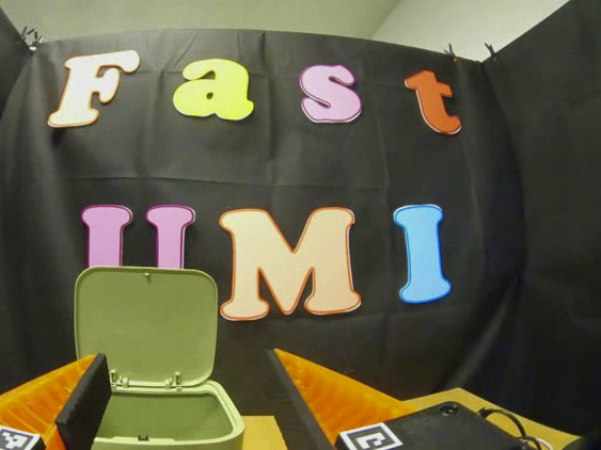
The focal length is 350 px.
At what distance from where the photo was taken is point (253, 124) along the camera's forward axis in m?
0.876

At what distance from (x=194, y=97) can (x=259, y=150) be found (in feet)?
0.836

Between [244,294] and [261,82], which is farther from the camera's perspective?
[261,82]

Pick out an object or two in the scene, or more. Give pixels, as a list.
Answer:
- black cable [512,422]

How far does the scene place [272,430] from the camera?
67.7 cm

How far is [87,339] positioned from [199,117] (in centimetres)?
70.3

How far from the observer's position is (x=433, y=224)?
899mm

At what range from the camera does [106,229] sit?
73.9cm

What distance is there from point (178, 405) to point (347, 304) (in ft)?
1.701

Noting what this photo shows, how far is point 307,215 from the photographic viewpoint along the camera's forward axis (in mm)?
852

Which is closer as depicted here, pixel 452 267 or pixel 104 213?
pixel 104 213

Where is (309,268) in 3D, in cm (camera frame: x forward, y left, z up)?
(82.5, -2.4, -11.8)

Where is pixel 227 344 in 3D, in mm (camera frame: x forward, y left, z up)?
(763, 156, -330)

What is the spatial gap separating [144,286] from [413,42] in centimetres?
201.9

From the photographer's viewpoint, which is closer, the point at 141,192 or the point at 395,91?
the point at 141,192

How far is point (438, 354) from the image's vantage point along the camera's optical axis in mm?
836

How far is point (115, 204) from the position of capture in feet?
2.471

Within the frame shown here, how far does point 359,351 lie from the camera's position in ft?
2.700
